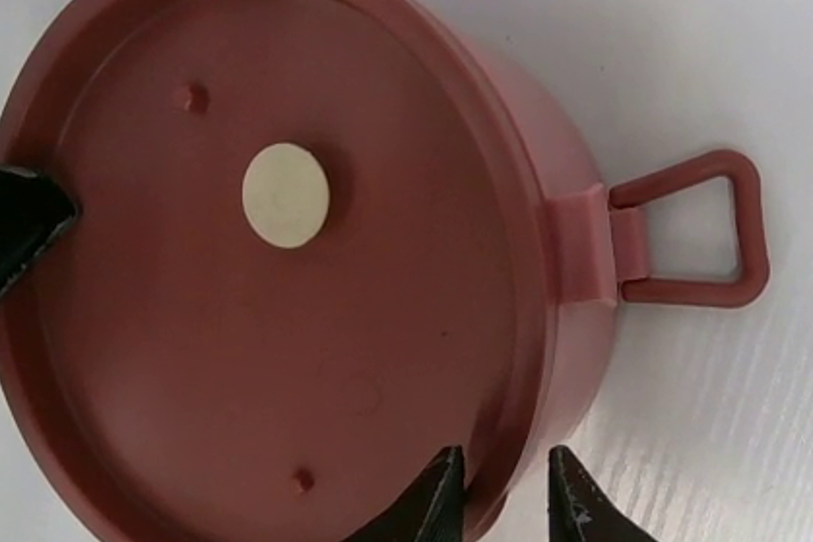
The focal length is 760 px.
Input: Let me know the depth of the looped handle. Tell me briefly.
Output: Maybe 18.9 cm.
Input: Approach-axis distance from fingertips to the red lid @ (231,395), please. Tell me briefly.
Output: Roughly 2.4 cm.
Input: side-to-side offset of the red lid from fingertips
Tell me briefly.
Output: Something like 6.3 cm left.
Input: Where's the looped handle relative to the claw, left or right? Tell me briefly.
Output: I'd say right.
